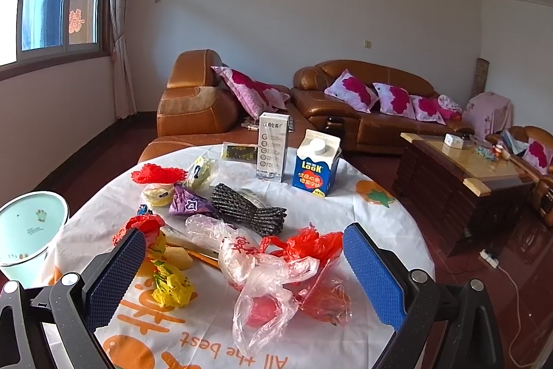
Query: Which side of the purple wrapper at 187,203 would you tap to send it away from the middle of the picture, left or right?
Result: Right.
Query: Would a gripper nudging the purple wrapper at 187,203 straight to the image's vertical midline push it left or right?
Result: Right.
